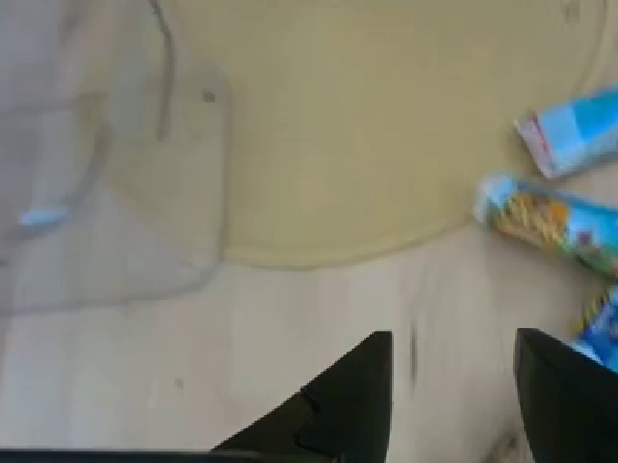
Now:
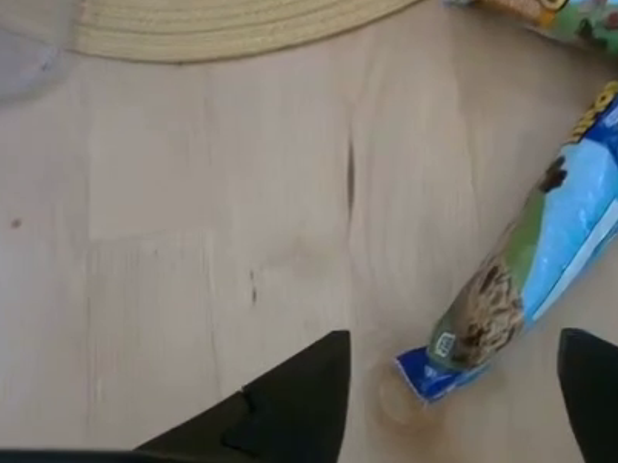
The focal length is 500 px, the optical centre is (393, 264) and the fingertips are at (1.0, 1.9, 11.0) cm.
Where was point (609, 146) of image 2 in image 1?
[595, 346]
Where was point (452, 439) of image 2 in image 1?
out of view
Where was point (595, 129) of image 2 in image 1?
[585, 333]
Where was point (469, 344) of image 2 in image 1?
out of view
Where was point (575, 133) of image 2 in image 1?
[574, 331]
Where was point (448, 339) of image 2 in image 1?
out of view
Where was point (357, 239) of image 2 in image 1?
[419, 402]
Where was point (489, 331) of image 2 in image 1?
out of view
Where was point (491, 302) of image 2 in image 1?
out of view
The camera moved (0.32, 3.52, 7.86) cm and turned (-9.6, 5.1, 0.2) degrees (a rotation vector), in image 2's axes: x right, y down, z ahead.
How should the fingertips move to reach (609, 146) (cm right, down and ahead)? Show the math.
Same point in image 1: (595, 346)
Lens distortion: small
Without the rotation = (595, 346) rotated by (9.6, -5.1, -0.2) degrees = (543, 260)
Shift in y = 260 - 146 = 114 px
Pixels from centre = 260 - 264 = -4 px
Depth = (focal length * move down - pixels from centre * move ahead) / shift = (500 * 3.52 - (-4) * 7.86) / 114 = (1760 - (-31.44)) / 114 = 1791.44 / 114 = 15.7 cm
Right of the camera = (x - centre x) * depth / focal length = (609 - 393) * 15.7 / 500 = 6.8 cm
Down from the camera = (y - centre y) * depth / focal length = (146 - 264) * 15.7 / 500 = -3.7 cm
From the fingertips = (right, down, depth) - fingertips = (6.8, -3.7, 15.7) - (1.0, 1.9, 11.0) = (5.8, -5.6, 4.7) cm
Between the fingers? no
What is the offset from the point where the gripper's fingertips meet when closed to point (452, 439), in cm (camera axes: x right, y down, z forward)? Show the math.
Same point in image 1: out of view, so can't triangulate
Estimated depth ≈ 16.2 cm
Right of the camera = (x - centre x) * depth / focal length = (452 - 393) * 16.2 / 500 = 1.9 cm
Down from the camera = (y - centre y) * depth / focal length = (439 - 264) * 16.2 / 500 = 5.7 cm
From the fingertips = (right, down, depth) - fingertips = (1.9, 5.7, 16.2) - (1.0, 1.9, 11.0) = (0.9, 3.8, 5.2) cm
Between the fingers? no
